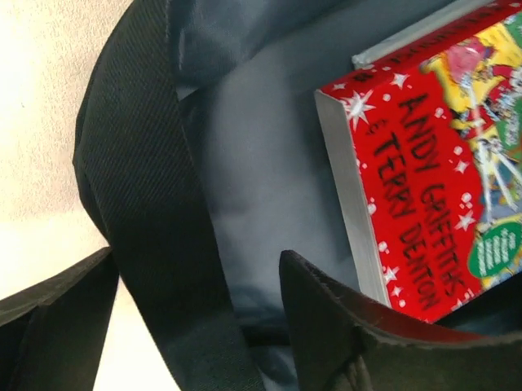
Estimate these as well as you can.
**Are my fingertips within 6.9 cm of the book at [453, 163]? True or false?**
False

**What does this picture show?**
It shows brightly illustrated red books resting on dark fabric, with the dark fingers of a gripper in the foreground.

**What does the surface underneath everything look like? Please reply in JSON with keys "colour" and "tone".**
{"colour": "beige", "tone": "light"}

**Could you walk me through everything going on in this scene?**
A dark fabric item with a wide, ribbed-looking black band lies on a pale beige surface. On the right, thick printed items with red, star-decorated covers rest on the fabric, and one shows the names Andy Griffiths and Terry Denton beside colourful cartoon art. Dark gripper fingers reach in from the bottom of the view.

